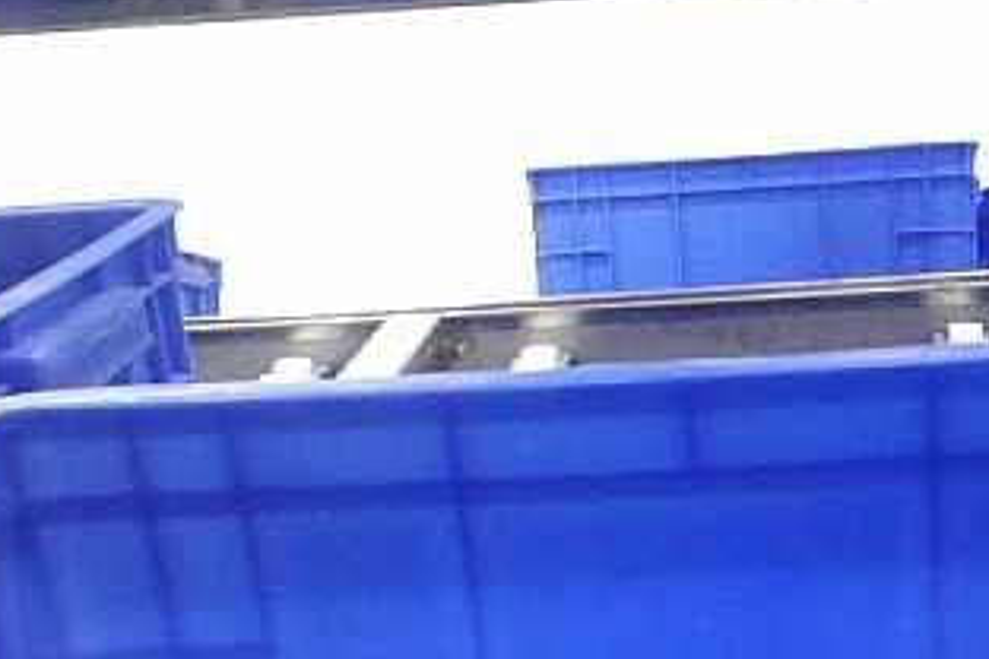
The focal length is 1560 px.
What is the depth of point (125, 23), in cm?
210.6
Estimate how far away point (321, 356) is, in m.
1.14
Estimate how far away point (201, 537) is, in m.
0.47
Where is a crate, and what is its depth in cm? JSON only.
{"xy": [889, 210], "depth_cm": 150.3}
